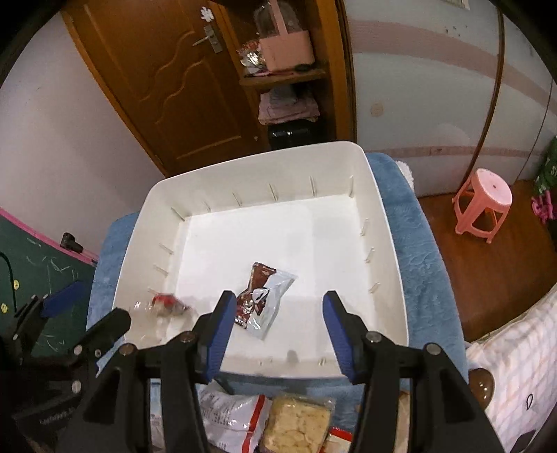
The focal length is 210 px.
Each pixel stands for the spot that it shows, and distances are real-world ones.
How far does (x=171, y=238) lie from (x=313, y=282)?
24.3 cm

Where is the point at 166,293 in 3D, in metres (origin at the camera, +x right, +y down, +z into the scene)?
(-0.174, 0.083, 0.290)

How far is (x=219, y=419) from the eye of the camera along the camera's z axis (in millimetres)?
143

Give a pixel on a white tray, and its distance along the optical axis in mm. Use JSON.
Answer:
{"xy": [383, 224], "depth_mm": 177}

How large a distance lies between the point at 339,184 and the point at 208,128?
1.294 m

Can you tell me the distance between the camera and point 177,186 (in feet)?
0.991

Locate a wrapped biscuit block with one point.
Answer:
[296, 425]

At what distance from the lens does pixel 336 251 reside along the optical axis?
0.265m

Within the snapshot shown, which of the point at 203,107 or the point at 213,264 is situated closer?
the point at 213,264

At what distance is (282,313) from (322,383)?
0.314 ft

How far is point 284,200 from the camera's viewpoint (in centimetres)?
32.1

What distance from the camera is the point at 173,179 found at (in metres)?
0.290

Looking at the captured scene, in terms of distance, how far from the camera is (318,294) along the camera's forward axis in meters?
0.243

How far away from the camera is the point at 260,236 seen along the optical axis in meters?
0.304

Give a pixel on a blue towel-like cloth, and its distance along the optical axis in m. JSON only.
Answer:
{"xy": [414, 244], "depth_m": 0.239}

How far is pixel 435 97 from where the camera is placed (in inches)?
19.63

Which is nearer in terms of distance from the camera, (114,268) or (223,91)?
(114,268)

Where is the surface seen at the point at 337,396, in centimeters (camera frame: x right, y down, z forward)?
(6.3, 16.7, 17.8)

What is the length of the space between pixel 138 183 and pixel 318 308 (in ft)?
4.882

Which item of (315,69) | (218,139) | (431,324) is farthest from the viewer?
(218,139)
